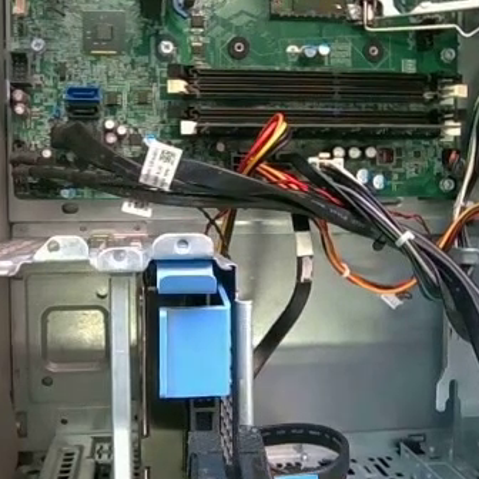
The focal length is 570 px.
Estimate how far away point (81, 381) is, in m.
0.312
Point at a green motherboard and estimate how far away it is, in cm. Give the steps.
Pixel: (176, 52)
Opposite edges: (7, 37), (455, 37)
Apparent size = 455 − 7 = 448 px
Physical size ≈ 24.2 cm
Distance from the camera = focal length × physical size / apparent size = 570 × 24.2 / 448 = 30.8 cm
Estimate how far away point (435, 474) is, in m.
0.294
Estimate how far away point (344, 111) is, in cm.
30.0
